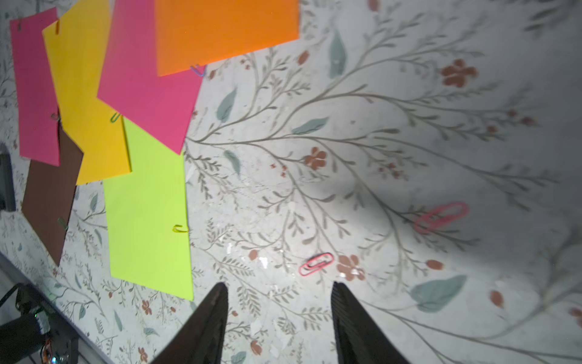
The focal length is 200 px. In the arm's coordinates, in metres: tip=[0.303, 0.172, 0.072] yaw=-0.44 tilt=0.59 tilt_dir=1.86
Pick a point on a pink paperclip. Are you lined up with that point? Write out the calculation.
Pink paperclip: pixel (433, 224)
Where the gripper would land: (317, 249)
Gap right in the image ≈ 0.071 m
Gap up in the image ≈ 0.026 m
Image right, in the arm's axes = (cos(yaw), sin(yaw)) = (cos(-0.44), sin(-0.44)) = (0.905, -0.426)
Image up, in the arm's axes = (-sin(yaw), cos(yaw)) = (0.426, 0.905)
Move = gap right × image right + gap up × image up = 0.071 × (0.905, -0.426) + 0.026 × (0.426, 0.905) = (0.075, -0.007) m
Goal = tip + move = (0.303, 0.172) + (0.075, -0.007) = (0.378, 0.165) m
Distance to move = √(0.075² + (-0.007)²) = 0.075 m
Lined up (within 0.02 m)? 0.075 ≥ 0.02, so no
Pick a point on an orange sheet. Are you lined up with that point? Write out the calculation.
Orange sheet: pixel (205, 32)
Where the gripper would land: (317, 249)
Gap right in the image ≈ -0.101 m
Gap up in the image ≈ 0.167 m
Image right, in the arm's axes = (cos(yaw), sin(yaw)) = (cos(-0.44), sin(-0.44)) = (0.905, -0.426)
Image up, in the arm's axes = (-sin(yaw), cos(yaw)) = (0.426, 0.905)
Move = gap right × image right + gap up × image up = -0.101 × (0.905, -0.426) + 0.167 × (0.426, 0.905) = (-0.020, 0.194) m
Goal = tip + move = (0.303, 0.172) + (-0.020, 0.194) = (0.283, 0.366) m
Distance to move = √((-0.020)² + 0.194²) = 0.195 m
Lined up (within 0.02 m)? 0.195 ≥ 0.02, so no
